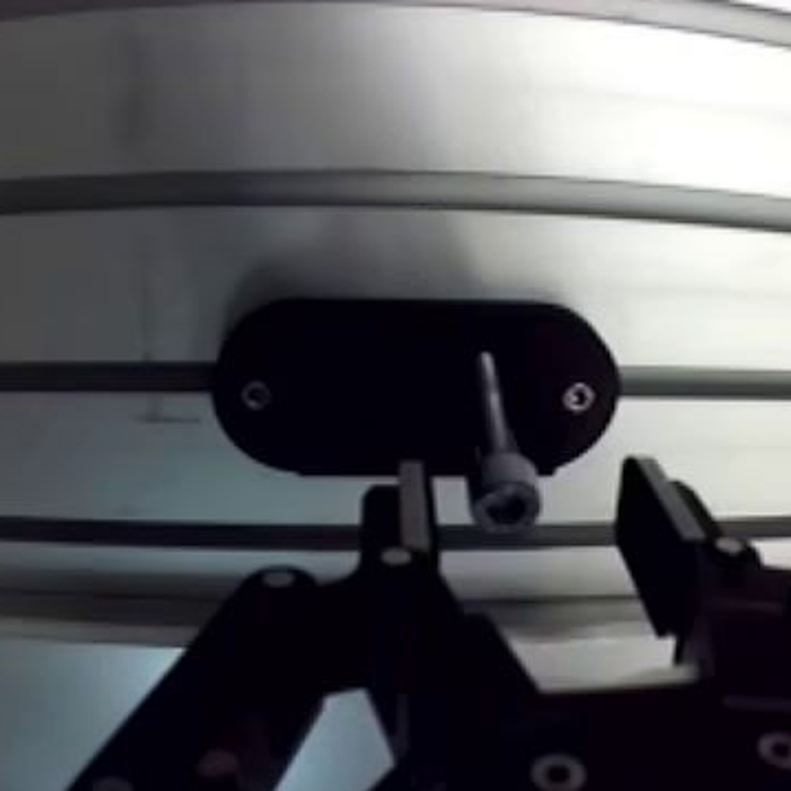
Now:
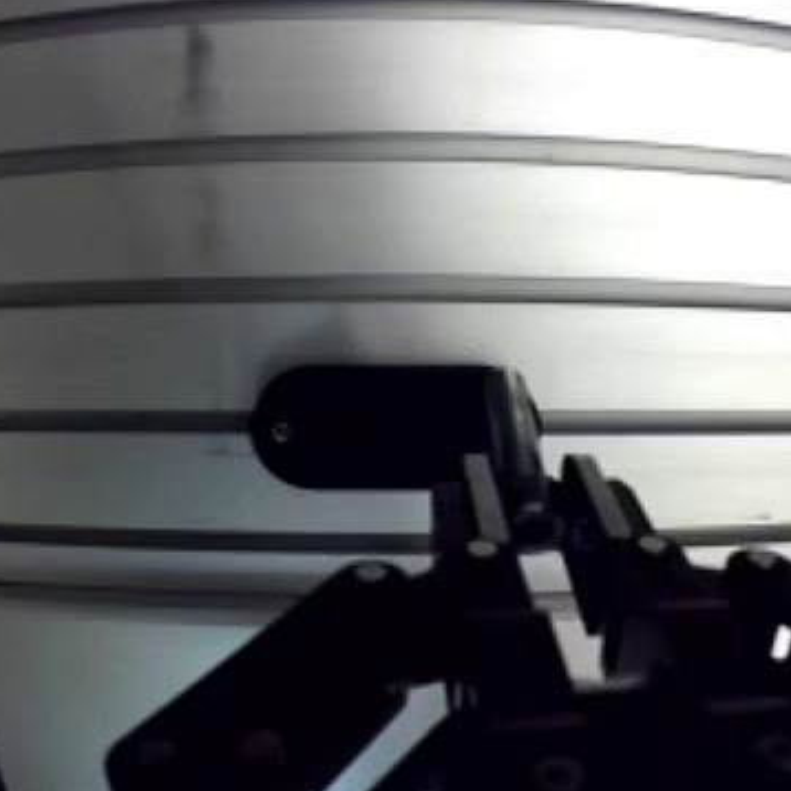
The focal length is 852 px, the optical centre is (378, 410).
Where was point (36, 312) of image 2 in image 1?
out of view
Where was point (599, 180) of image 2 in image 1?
[696, 51]
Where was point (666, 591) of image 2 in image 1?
on the gripper
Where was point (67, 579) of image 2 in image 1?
out of view
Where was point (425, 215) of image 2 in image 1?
[452, 86]
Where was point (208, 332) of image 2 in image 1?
[136, 251]
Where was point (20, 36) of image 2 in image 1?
out of view
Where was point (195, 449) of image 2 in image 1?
[121, 414]
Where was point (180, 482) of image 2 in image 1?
[102, 458]
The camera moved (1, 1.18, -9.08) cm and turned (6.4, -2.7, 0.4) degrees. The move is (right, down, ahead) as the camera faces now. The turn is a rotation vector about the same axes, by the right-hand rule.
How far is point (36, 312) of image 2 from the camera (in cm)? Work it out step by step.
Same point in image 1: out of view, so can't triangulate
Depth ≈ 30.0 cm
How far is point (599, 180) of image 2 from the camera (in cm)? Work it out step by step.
Same point in image 1: (696, 51)
Lens distortion: too large to triangulate
Depth ≈ 28.3 cm
